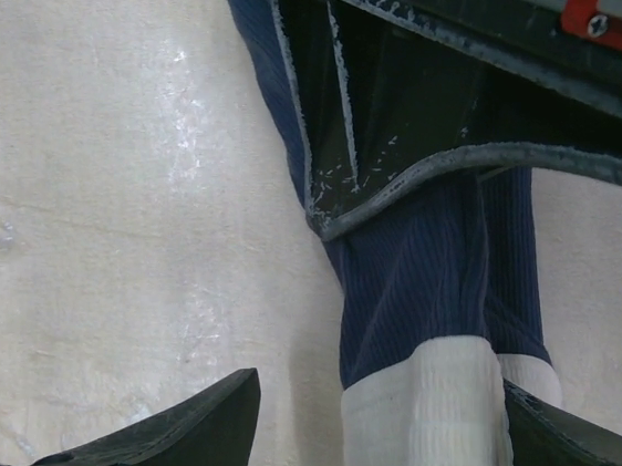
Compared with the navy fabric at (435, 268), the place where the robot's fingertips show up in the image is lower.
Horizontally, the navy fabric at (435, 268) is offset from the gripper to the right.
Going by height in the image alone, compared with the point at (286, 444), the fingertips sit higher.
